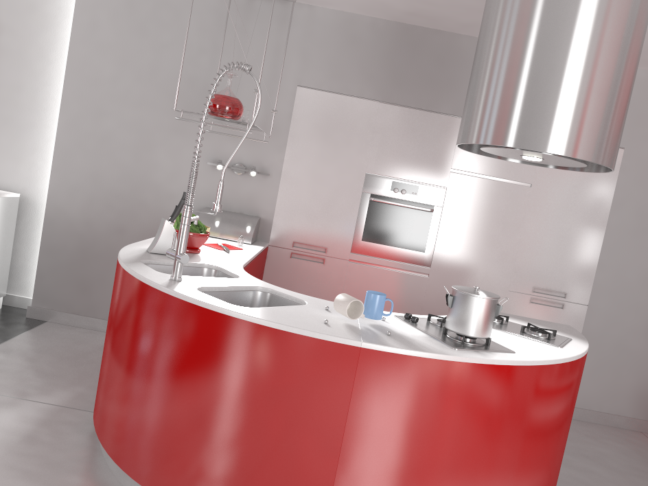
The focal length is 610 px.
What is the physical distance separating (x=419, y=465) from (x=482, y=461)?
0.26 metres

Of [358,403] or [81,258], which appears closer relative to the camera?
[358,403]

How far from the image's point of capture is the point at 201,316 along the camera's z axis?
7.33 ft

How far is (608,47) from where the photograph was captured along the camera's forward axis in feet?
7.28

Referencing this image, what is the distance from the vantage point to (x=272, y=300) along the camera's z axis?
2.71 meters

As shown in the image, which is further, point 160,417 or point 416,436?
point 160,417

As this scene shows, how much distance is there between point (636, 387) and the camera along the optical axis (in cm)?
452

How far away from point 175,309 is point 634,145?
359 centimetres

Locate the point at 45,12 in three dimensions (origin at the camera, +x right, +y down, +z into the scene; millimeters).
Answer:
(-2065, -1714, 4548)

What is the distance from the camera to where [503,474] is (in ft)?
7.58

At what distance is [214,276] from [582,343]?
1791 millimetres

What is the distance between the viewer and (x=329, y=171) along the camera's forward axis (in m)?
4.41

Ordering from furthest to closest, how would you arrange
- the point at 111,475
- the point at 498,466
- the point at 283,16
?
1. the point at 283,16
2. the point at 111,475
3. the point at 498,466

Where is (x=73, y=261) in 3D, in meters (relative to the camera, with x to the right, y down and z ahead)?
(-1.84, 0.13, 4.51)

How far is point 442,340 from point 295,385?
60cm

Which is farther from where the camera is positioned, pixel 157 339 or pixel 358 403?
pixel 157 339

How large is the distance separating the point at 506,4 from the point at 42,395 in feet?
9.69

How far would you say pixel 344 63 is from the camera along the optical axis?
4336mm

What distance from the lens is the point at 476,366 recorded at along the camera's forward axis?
216cm

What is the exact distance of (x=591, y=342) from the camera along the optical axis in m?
4.49

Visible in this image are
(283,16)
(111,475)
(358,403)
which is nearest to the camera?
(358,403)

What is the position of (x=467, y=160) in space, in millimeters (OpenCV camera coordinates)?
(1040, -598, 4386)

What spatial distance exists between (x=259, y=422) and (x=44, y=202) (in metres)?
3.31
